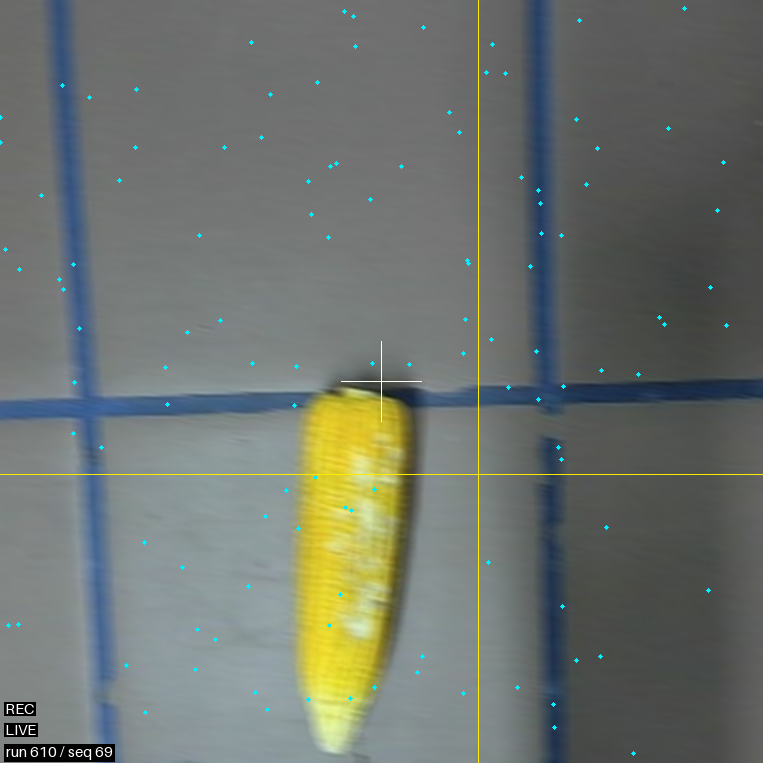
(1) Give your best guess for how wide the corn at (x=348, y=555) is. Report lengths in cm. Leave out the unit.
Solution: 4.9
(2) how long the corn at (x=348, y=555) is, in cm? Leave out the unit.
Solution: 18.4
